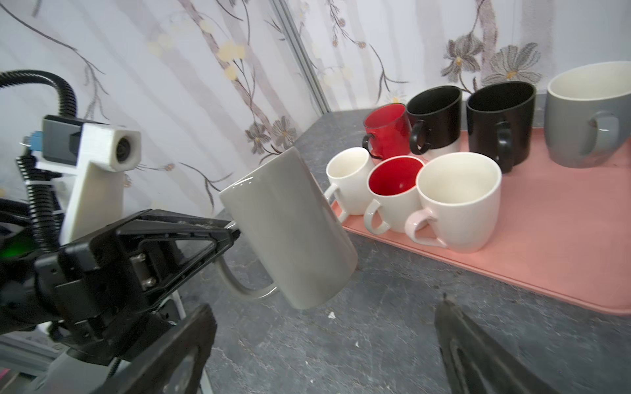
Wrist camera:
Q: To tow the pink tray @ x=557, y=249 toward the nearer side edge of the picture, do you pull it right?
A: Yes
Q: Suppose the arm on whichever side of the frame is closer handles the pink tray @ x=557, y=249. Is that the left-side arm?
A: No
